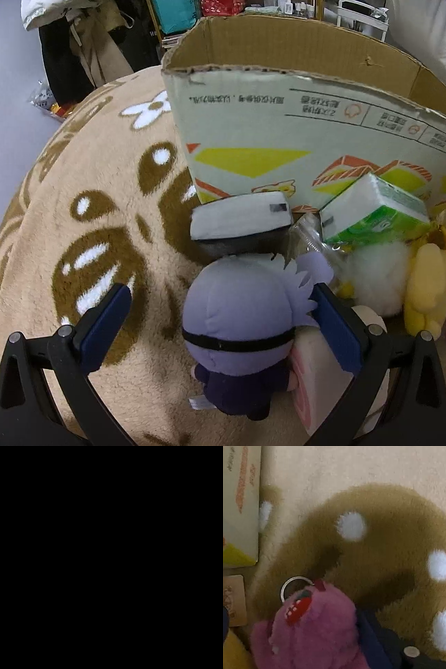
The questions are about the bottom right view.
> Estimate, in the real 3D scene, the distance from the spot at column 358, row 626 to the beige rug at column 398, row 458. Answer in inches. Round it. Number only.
5
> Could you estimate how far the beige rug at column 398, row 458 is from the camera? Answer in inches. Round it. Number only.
7
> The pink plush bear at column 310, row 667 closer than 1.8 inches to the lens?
No.
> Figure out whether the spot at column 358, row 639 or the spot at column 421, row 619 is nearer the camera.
spot at column 358, row 639
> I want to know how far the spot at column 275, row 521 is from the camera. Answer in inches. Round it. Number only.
7
